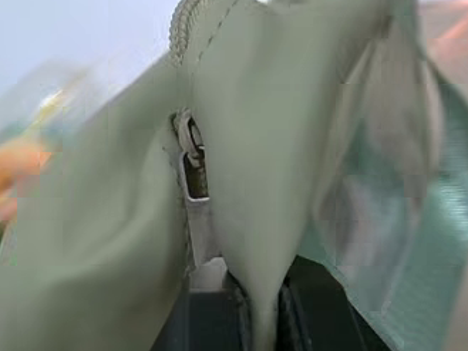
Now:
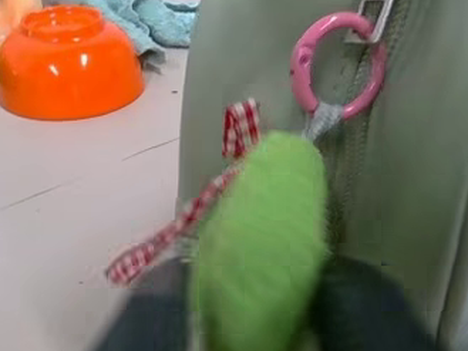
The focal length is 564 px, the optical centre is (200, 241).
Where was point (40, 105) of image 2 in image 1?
hidden
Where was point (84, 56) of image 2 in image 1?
hidden
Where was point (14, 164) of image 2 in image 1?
hidden
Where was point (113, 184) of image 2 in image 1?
hidden
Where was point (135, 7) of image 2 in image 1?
hidden
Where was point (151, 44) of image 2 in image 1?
hidden
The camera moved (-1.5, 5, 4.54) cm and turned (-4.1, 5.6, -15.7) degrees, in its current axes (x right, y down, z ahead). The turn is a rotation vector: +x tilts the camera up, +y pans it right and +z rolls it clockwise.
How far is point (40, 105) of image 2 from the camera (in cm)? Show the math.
In image 1: hidden, so can't triangulate
Depth ≈ 36.6 cm
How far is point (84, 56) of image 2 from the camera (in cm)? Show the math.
In image 1: hidden, so can't triangulate
Depth ≈ 36.9 cm
